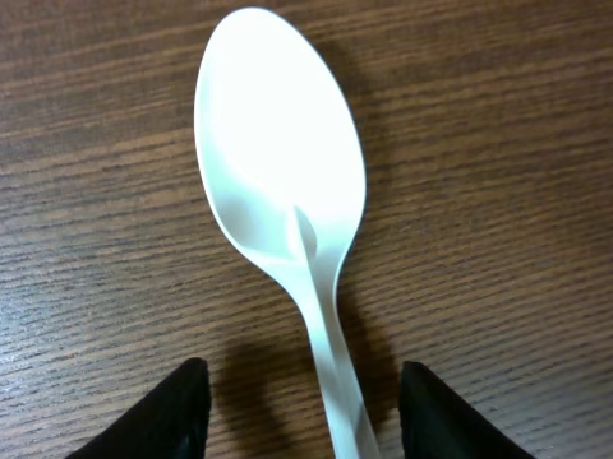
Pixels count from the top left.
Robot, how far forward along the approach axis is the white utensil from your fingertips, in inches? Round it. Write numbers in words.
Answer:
one inch
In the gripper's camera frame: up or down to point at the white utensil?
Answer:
up
